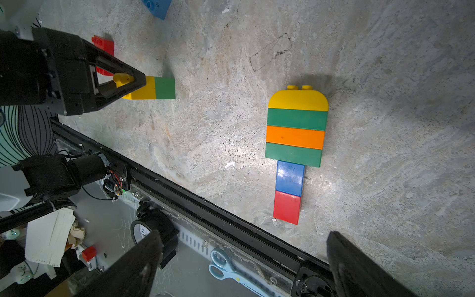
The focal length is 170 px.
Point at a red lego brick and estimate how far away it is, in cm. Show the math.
Position in the image: (286, 202)
Edges: (274, 205), (300, 209)
Size in the image = sqrt((300 - 274)**2 + (209 - 205)**2) = 26 px
Actual size ~ 3.2 cm
Depth = focal length * actual size / size in the image = 170 * 3.2 / 26 = 20.9 cm
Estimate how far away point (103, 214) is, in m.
0.532
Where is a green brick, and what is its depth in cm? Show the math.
Position in the image: (304, 156)
Edges: (265, 150), (320, 158)
Size in the image = sqrt((320 - 265)**2 + (158 - 150)**2) = 56 px
Actual size ~ 6.2 cm
Depth = focal length * actual size / size in the image = 170 * 6.2 / 56 = 18.8 cm
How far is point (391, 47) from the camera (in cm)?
16.2
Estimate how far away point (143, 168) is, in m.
0.385
